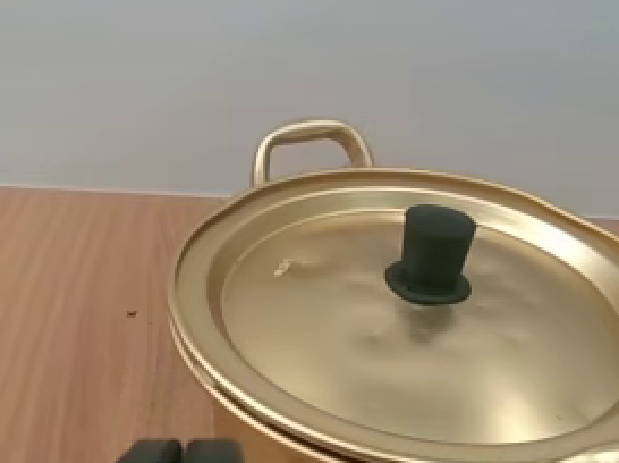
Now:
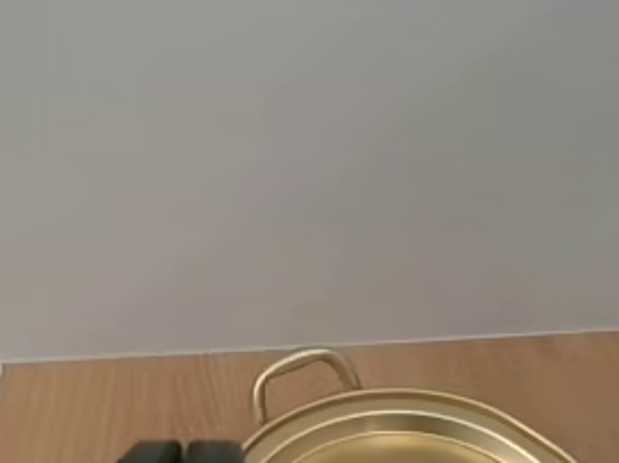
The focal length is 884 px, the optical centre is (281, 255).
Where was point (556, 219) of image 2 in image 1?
[591, 70]
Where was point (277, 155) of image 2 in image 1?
out of view
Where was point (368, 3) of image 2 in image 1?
out of view
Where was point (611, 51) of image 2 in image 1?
out of view
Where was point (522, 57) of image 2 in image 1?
out of view
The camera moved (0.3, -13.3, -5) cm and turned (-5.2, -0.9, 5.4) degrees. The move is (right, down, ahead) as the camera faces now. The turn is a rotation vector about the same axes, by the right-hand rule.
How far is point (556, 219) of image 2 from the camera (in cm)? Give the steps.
Match in image 1: (591, 70)
Lens distortion: small
Corrected for the turn = (591, 70) rotated by (5.2, 0.9, -5.4) degrees = (591, -47)
Parallax in y = -47 - 219 = -266 px
Pixels from centre = -47 - 255 = -302 px
Depth = (focal length * move down - pixels from centre * move ahead) / parallax = (884 * (-13.3) - (-302) * (-5)) / (-266) = (-11757.2 - 1510) / (-266) = -13267.2 / (-266) = 49.9 cm
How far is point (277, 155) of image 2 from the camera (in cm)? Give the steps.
Match in image 1: out of view, so can't triangulate
Depth ≈ 46.0 cm
